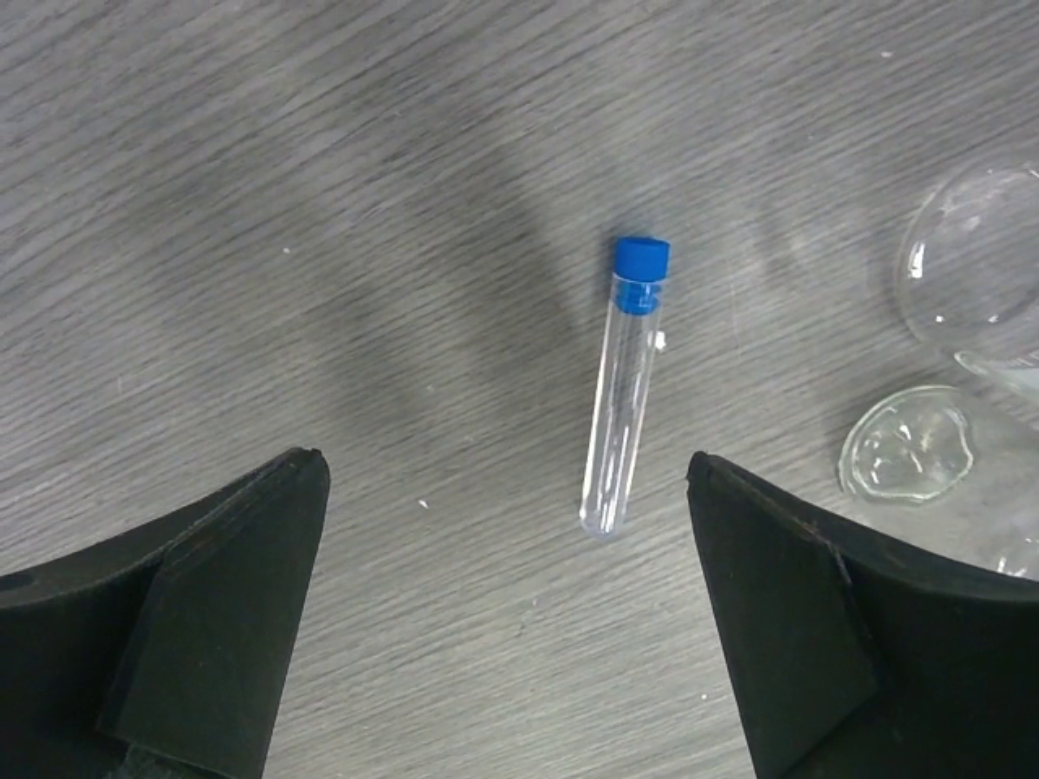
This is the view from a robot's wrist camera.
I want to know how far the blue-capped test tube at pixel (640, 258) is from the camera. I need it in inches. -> ~5.8in
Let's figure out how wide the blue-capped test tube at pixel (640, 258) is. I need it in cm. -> ~1.3cm
